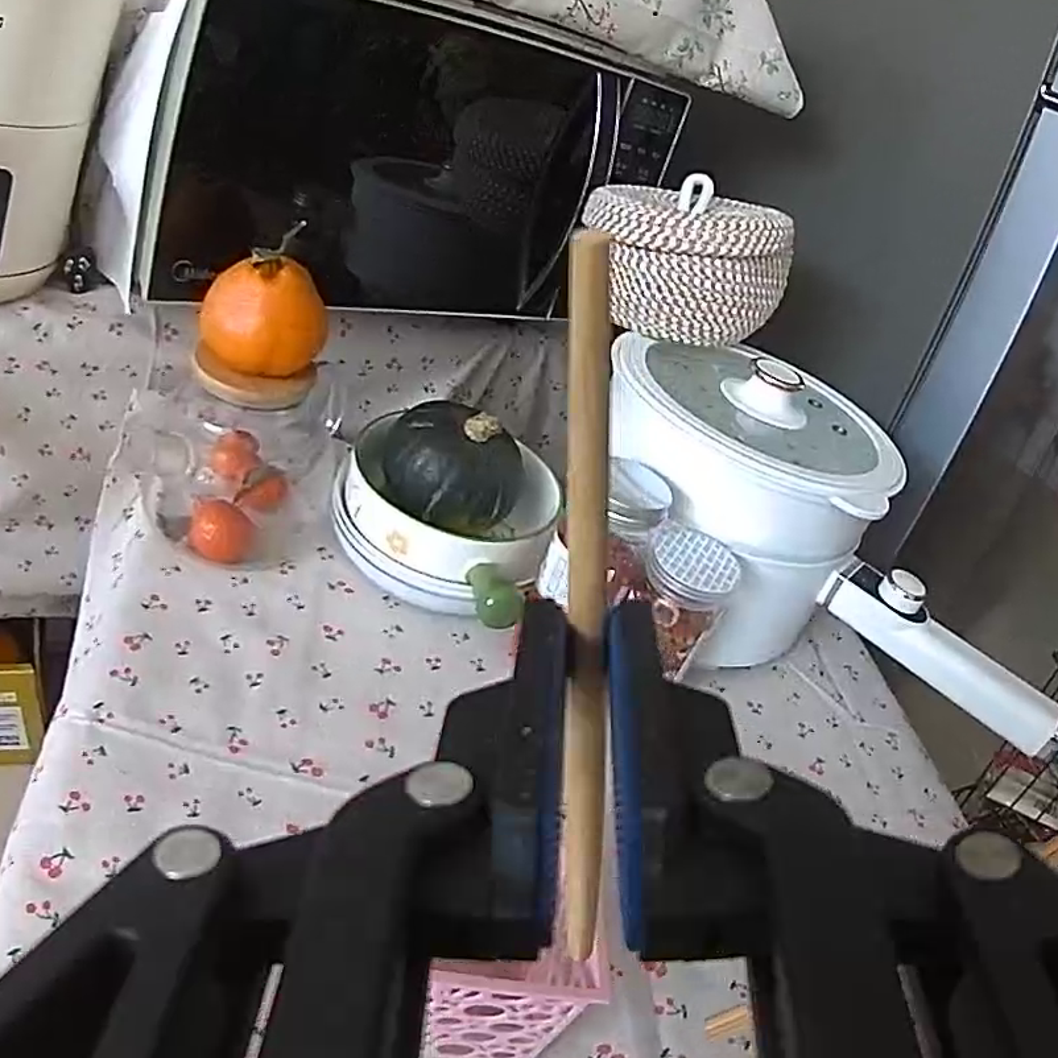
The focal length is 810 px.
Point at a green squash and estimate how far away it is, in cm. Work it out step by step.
Position in the image: (447, 462)
Opposite edges: (383, 438), (518, 494)
Span in the image = sqrt((518 - 383)^2 + (494 - 438)^2) = 146 px
Real span ≈ 9.9 cm
Distance from the camera = focal length * real span / span in the image = 810 * 9.9 / 146 = 54.9 cm
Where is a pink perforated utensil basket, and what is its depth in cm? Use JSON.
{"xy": [491, 1016], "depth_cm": 24.6}
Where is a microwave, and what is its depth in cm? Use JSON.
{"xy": [418, 140], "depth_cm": 58.3}
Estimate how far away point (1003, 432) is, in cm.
79.4
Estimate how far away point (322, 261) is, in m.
0.591
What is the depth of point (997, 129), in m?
0.659
